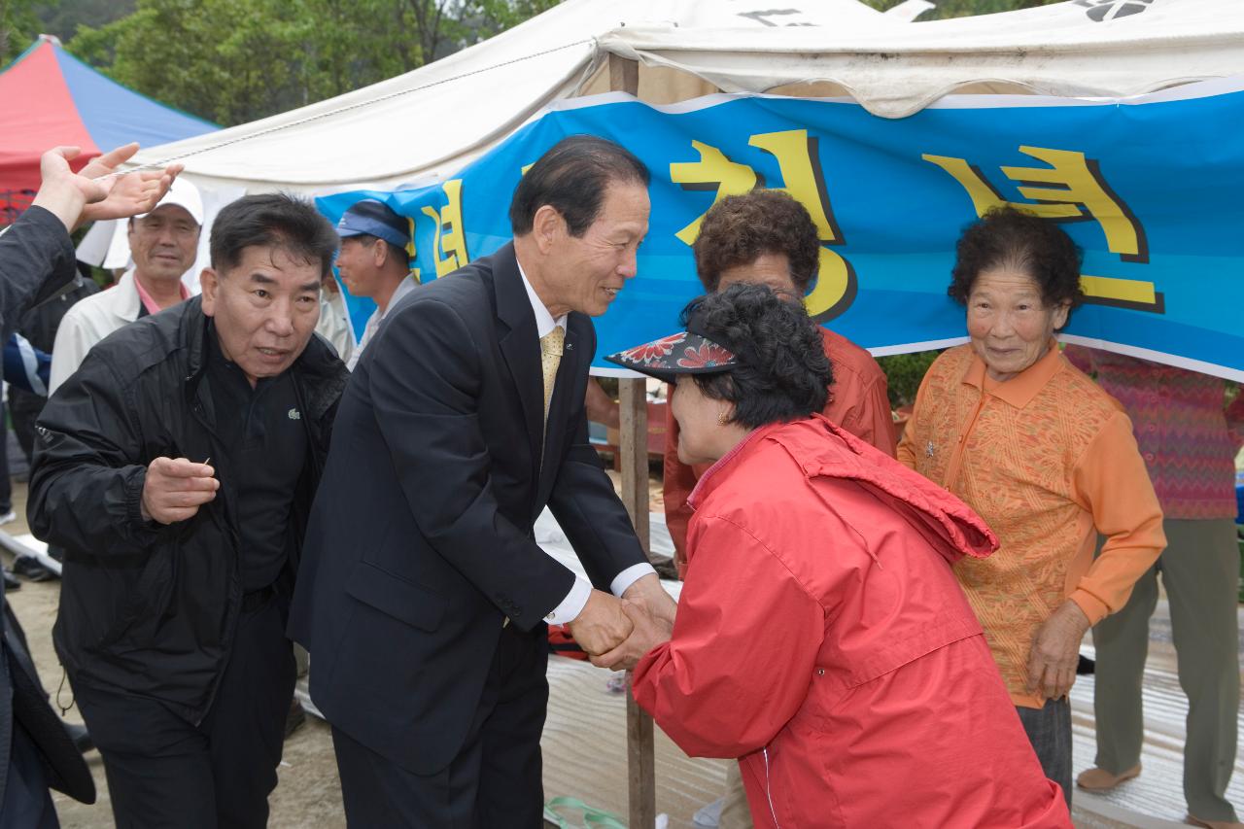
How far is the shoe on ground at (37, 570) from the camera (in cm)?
672.1
